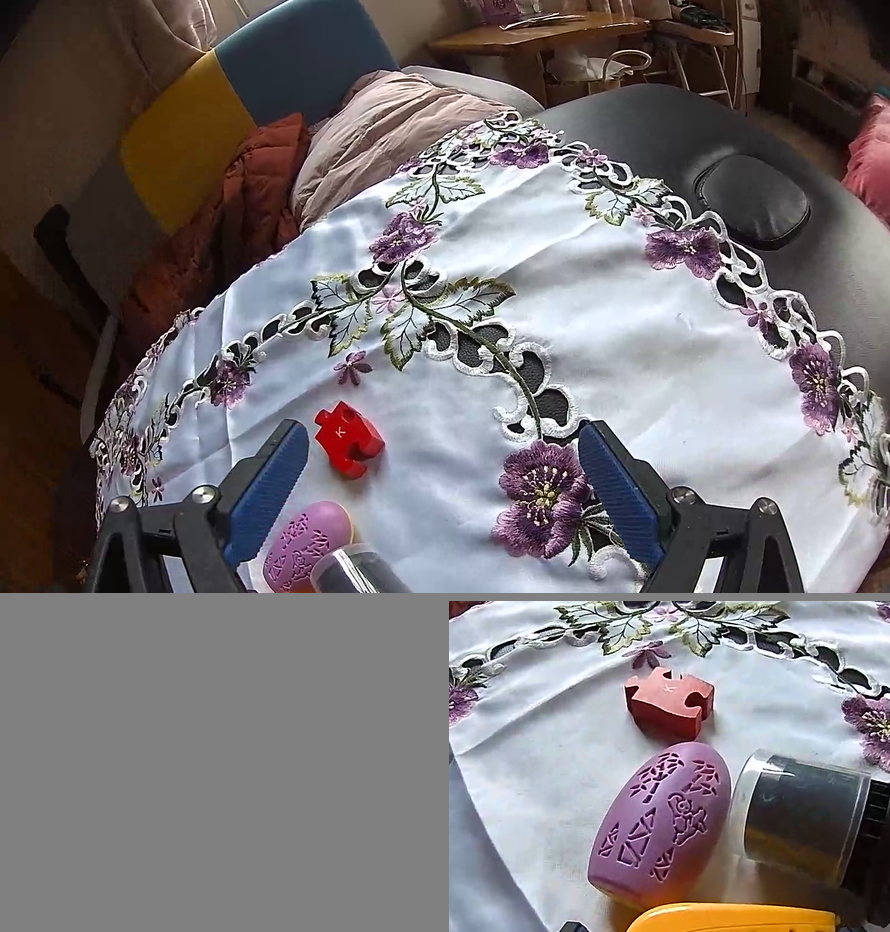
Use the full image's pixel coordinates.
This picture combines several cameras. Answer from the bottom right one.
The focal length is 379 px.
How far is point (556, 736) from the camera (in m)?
0.18
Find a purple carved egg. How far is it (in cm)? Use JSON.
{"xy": [659, 824], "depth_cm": 12.8}
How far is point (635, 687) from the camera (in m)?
0.19
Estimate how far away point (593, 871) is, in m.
0.12
